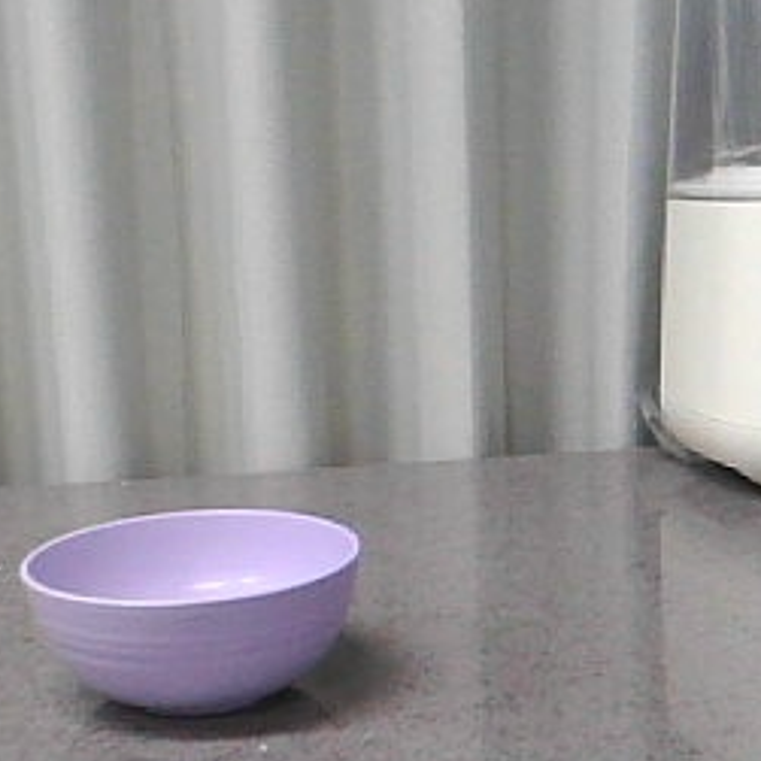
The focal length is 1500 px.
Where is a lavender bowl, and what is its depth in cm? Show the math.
Position in the image: (192, 613)
Edge pixels: (34, 612), (347, 612)
Apparent size = 347 − 34 = 313 px
True size ≈ 11.6 cm
Depth = focal length × true size ÷ apparent size = 1500 × 11.6 ÷ 313 = 55.6 cm
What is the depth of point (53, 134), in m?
0.961
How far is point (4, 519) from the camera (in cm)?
91.4
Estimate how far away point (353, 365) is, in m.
1.023
